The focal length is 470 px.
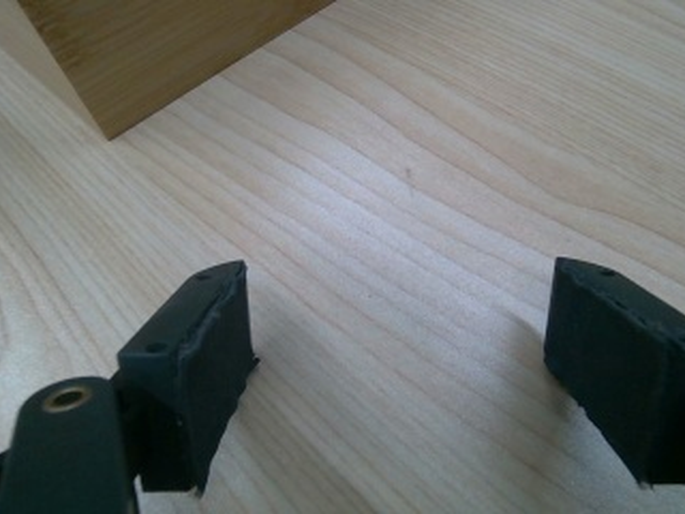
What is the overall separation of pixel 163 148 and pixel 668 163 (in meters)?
0.15

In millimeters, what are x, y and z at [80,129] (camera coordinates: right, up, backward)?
(-79, 38, -143)

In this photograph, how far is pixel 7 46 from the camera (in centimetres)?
15.3

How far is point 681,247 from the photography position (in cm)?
11.5

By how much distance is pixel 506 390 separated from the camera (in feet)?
0.32

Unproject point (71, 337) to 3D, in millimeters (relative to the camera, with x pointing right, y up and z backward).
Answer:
(-62, -18, -109)

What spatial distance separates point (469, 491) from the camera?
0.294 feet

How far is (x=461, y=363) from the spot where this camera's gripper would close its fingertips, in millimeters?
24

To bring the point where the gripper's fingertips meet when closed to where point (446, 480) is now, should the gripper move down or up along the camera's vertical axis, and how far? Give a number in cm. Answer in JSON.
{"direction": "down", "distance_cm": 3.8}

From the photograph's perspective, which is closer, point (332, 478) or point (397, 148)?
point (332, 478)

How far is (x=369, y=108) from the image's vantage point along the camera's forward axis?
0.471 ft

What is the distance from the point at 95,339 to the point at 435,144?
10.2 cm

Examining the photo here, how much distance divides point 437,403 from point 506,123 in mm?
87

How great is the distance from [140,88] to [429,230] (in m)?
0.09

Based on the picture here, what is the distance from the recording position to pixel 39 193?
130mm

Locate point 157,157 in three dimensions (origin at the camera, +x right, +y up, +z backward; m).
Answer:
(-0.053, 0.029, -0.136)

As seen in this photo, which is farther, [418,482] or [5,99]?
[5,99]

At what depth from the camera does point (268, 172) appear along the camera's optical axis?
132 millimetres

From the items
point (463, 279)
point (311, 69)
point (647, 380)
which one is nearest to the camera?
point (647, 380)

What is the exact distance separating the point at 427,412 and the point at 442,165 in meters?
0.07

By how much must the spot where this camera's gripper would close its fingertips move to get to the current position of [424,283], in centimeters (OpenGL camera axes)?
(0.7, 0.0, -0.1)

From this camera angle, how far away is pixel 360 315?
10.9 centimetres

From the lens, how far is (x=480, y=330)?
10.6cm

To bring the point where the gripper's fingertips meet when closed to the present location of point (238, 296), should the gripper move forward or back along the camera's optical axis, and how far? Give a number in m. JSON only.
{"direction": "back", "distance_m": 0.029}

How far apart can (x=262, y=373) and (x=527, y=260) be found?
69mm

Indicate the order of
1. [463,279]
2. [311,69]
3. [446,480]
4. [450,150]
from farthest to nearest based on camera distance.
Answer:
[311,69]
[450,150]
[463,279]
[446,480]

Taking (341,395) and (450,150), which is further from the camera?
(450,150)
